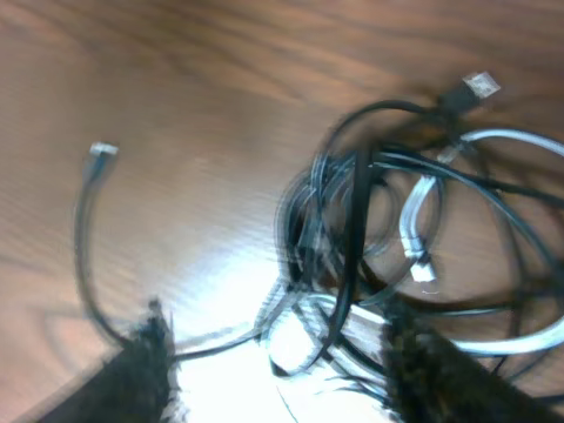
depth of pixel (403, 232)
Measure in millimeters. 221 mm
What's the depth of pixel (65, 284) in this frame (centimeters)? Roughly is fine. 30 cm
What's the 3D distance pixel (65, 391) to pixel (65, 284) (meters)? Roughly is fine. 0.09 m
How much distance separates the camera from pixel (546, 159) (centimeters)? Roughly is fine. 20 cm
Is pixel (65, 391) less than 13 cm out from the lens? no
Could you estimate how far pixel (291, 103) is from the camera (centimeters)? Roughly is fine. 24 cm
